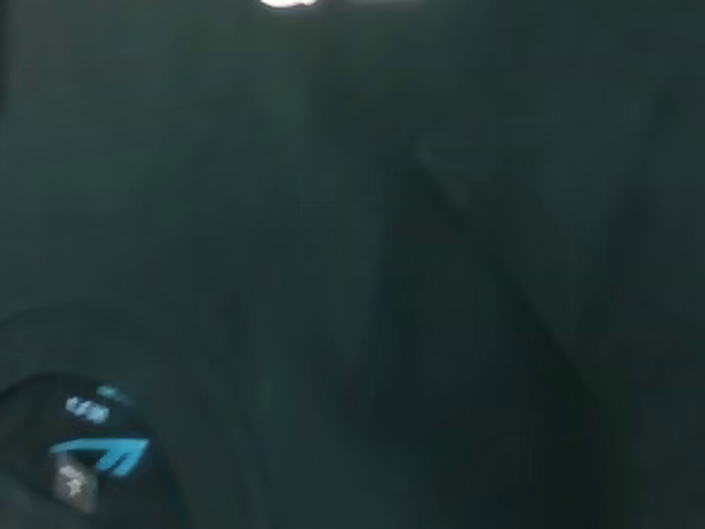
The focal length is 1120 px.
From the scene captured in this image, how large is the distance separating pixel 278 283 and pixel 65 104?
118 mm

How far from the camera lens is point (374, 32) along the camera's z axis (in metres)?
0.291

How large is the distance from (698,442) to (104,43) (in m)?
0.230

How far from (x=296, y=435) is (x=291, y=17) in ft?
0.378

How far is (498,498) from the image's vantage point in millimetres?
243

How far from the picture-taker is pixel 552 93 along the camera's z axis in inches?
10.02

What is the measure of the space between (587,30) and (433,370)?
8.5 cm

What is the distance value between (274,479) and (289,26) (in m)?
0.123

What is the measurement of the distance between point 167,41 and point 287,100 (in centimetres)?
5.7

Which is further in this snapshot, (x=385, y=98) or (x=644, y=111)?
(x=385, y=98)

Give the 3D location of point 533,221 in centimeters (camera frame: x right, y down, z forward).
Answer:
(4.1, -1.0, 25.1)

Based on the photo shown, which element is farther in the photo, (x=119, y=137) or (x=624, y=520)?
(x=119, y=137)

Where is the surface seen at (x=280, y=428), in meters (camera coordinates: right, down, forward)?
(-0.018, 0.041, 0.284)

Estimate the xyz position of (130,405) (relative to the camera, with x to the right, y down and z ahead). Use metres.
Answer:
(-0.062, 0.040, 0.320)

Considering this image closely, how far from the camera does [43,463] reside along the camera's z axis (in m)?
0.338

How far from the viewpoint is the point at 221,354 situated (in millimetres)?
302

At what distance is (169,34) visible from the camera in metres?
0.343

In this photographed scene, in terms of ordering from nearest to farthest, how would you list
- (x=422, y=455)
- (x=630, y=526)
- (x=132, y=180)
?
(x=630, y=526) → (x=422, y=455) → (x=132, y=180)

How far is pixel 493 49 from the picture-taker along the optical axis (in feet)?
0.877

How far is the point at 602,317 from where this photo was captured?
0.775ft

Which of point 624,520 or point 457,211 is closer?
point 624,520

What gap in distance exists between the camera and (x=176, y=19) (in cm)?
34.1

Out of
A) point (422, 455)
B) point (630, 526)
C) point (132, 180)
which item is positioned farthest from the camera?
point (132, 180)
